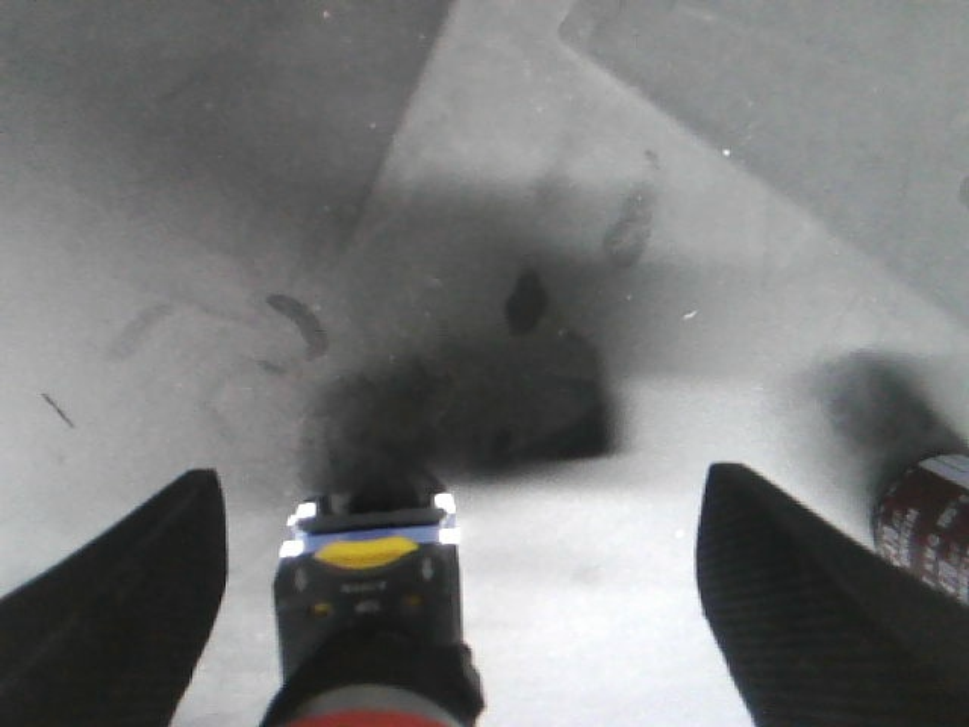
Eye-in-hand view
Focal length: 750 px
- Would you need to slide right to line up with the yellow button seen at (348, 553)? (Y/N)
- N
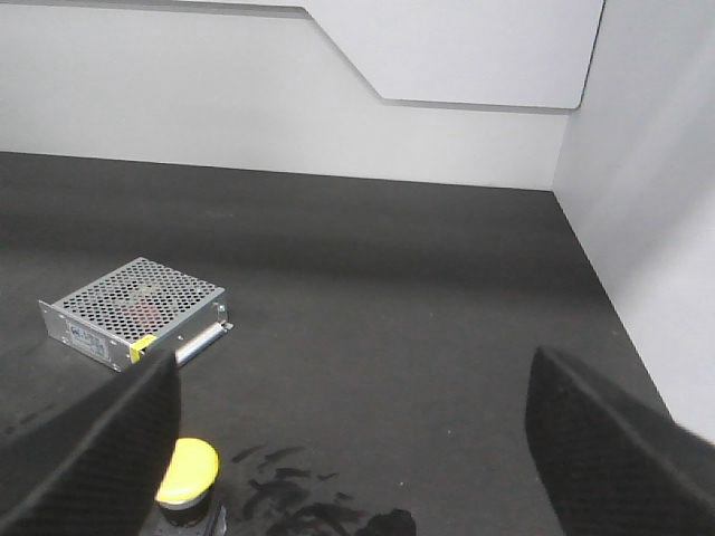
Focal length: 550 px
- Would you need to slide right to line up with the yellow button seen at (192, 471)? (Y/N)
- N
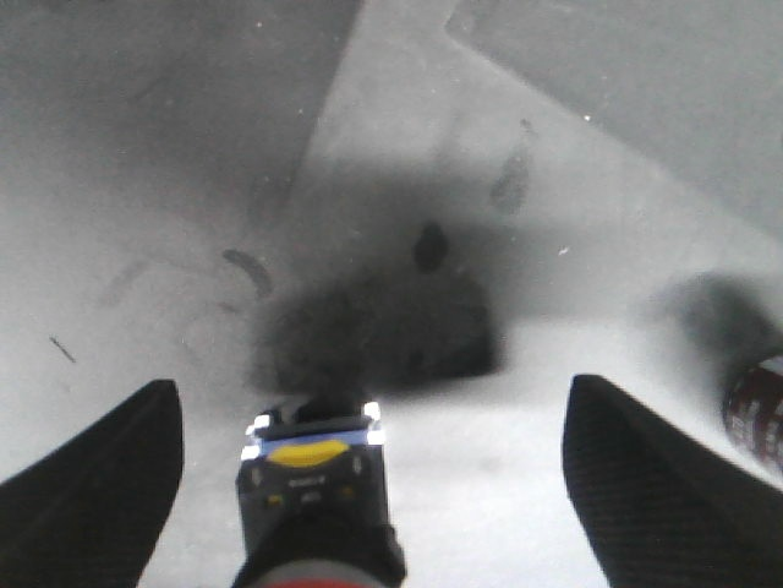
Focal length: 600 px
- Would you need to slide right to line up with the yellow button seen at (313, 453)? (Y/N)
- N
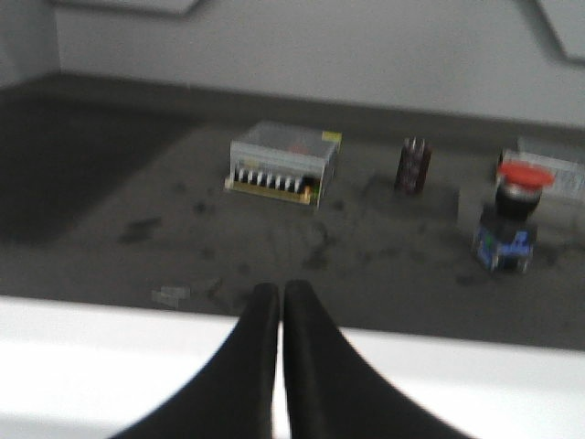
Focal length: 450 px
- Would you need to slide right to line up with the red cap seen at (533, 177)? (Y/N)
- Y
